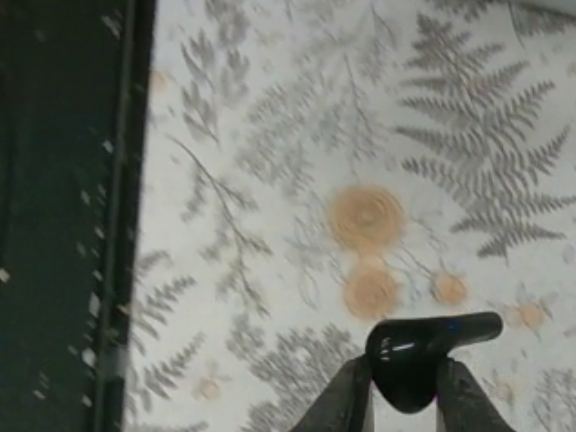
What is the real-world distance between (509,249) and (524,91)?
0.10 metres

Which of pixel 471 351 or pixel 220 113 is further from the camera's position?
pixel 220 113

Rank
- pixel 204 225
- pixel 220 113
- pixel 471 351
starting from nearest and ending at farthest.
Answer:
pixel 471 351 → pixel 204 225 → pixel 220 113

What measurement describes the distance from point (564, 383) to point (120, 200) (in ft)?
0.79

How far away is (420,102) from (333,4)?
0.08m

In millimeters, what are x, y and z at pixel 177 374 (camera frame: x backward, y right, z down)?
(-377, -51, 75)

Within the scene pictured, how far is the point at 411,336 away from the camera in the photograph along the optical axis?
0.14 meters

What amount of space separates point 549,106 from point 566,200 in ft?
0.20

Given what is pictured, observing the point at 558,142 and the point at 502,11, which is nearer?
the point at 558,142

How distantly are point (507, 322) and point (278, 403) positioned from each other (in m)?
0.12

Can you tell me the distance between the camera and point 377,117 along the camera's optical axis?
43.6 centimetres

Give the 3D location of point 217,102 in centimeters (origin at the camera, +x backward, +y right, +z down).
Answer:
(-44.2, -3.6, -6.0)

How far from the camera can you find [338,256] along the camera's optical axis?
40.0 centimetres

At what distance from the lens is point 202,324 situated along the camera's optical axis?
0.39 metres

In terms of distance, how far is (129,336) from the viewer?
0.39 m

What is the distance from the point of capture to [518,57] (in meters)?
0.45

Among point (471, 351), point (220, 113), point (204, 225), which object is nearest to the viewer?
point (471, 351)

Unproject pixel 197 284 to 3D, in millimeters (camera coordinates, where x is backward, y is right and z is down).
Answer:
(-396, -43, 34)

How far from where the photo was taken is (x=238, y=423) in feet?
1.20

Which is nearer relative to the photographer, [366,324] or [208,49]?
[366,324]

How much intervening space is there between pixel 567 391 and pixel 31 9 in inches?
13.91

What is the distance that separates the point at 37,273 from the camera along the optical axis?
399mm

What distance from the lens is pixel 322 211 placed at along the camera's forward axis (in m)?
0.41
